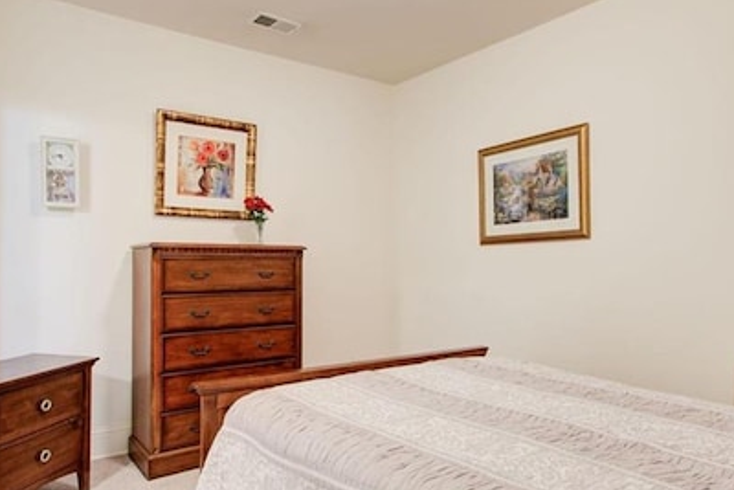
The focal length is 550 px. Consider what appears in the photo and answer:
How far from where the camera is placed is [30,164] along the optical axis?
115 inches

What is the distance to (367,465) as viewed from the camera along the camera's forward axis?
1.31 meters

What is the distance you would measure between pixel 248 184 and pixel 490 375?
2162 mm

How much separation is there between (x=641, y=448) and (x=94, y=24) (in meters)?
3.34

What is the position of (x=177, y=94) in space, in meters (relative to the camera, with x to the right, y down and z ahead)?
(-1.19, -0.94, 3.41)

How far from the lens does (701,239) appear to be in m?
2.61

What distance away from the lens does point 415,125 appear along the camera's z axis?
4266mm

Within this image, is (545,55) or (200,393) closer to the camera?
(200,393)

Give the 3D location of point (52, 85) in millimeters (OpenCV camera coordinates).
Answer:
(-1732, -880, 3000)

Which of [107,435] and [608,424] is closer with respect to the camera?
[608,424]

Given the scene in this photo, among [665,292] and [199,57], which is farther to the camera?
[199,57]

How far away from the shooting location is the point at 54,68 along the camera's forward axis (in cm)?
300

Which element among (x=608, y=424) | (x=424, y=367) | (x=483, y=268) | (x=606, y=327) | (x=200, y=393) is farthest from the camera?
(x=483, y=268)

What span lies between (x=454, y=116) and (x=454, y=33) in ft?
2.07

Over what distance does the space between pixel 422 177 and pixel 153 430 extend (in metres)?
2.51

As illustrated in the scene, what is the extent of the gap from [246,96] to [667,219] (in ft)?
8.65

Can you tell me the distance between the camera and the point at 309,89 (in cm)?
401

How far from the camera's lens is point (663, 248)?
108 inches

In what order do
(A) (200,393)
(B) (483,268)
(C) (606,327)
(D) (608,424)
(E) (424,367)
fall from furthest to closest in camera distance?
(B) (483,268) > (C) (606,327) > (E) (424,367) > (A) (200,393) > (D) (608,424)

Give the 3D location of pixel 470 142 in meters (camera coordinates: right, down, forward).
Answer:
(0.71, -0.71, 3.78)

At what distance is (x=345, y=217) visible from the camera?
165 inches

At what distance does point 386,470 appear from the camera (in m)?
1.27

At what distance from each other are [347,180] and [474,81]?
117 centimetres
